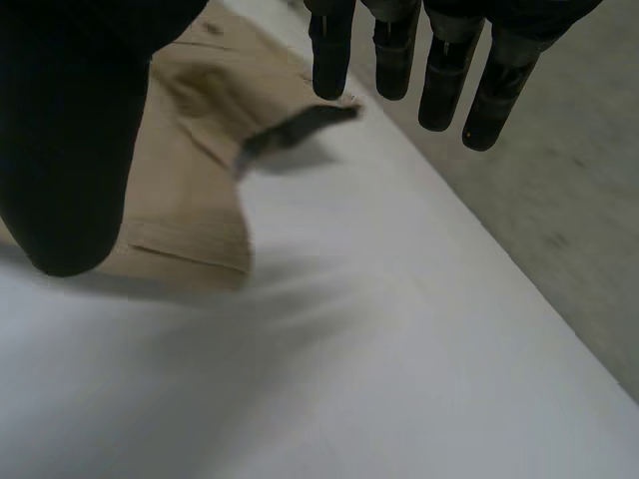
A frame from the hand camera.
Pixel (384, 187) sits 51.2 cm from the camera.
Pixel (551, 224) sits 61.1 cm from the camera.
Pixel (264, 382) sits 21.1 cm from the camera.
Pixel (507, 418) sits 32.4 cm from the camera.
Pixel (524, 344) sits 44.5 cm from the camera.
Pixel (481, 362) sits 35.9 cm from the camera.
